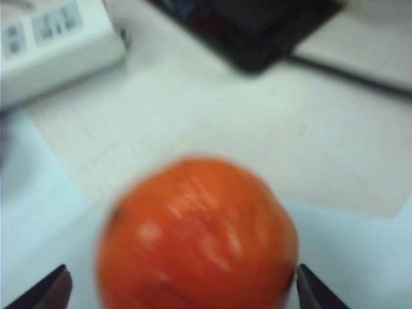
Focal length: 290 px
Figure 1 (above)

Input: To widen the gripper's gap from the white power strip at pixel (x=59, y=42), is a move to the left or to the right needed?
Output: right
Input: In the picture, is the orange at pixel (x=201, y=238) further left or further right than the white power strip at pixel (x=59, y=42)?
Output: right
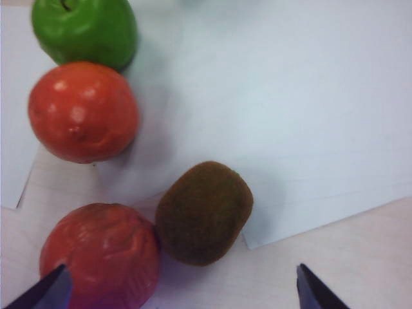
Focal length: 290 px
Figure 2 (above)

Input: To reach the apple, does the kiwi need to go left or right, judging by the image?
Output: left
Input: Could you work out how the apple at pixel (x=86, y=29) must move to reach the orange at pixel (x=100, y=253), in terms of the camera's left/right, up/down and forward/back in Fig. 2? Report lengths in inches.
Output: right: 1.1 inches, down: 5.9 inches, back: 1.8 inches
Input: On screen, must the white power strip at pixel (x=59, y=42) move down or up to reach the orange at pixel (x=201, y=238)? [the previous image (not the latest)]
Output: down
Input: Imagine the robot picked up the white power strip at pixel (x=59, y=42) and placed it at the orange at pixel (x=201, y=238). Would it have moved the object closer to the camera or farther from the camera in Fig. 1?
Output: closer
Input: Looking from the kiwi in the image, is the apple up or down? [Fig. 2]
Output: up
